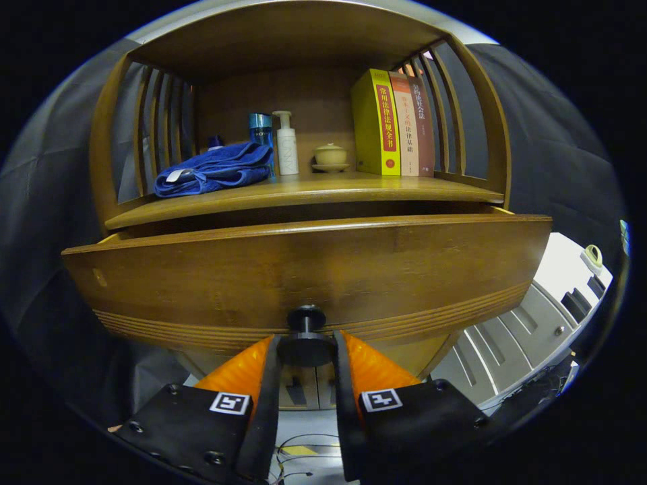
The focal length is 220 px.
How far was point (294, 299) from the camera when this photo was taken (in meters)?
0.135

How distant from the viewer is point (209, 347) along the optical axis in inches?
5.48

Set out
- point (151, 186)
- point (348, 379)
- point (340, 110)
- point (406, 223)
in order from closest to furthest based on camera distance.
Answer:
point (348, 379)
point (406, 223)
point (151, 186)
point (340, 110)

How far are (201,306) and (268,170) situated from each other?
320 millimetres

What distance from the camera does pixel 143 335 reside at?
0.439 feet

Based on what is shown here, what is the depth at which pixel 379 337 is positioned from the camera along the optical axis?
0.484ft

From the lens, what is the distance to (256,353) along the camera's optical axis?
0.106 meters

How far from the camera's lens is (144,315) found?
0.439 feet

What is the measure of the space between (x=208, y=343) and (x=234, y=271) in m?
0.080

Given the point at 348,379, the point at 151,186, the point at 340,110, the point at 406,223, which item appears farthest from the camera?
the point at 340,110

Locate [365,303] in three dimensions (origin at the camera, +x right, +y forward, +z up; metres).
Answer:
(0.029, 0.142, -0.047)

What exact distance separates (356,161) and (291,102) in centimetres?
25.8

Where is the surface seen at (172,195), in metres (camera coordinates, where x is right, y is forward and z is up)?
(-0.232, 0.277, 0.087)

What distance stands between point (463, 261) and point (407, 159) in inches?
12.17

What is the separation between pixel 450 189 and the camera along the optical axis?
21.6cm

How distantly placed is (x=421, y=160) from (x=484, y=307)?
33.3 cm

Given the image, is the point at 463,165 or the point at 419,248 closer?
the point at 419,248

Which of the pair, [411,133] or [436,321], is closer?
[436,321]

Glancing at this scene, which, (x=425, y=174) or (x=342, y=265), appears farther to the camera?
(x=425, y=174)

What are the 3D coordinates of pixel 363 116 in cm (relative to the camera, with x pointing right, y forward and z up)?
(9.3, 40.3, 31.4)

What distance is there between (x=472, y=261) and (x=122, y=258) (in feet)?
0.868

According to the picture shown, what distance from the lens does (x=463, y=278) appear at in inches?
5.76

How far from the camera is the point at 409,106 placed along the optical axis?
327mm
